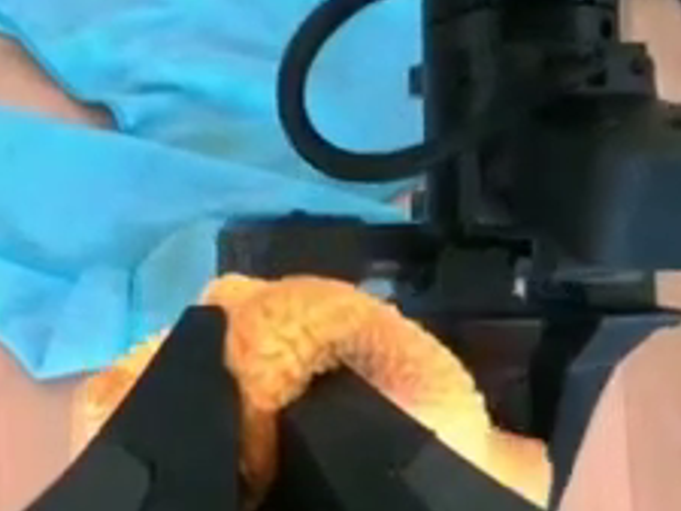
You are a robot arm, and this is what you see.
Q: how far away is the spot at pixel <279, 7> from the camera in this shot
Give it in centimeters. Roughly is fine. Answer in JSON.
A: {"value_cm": 64}
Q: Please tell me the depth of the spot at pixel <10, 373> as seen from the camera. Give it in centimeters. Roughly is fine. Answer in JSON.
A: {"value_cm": 53}
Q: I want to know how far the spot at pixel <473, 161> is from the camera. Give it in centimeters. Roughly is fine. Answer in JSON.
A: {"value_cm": 30}
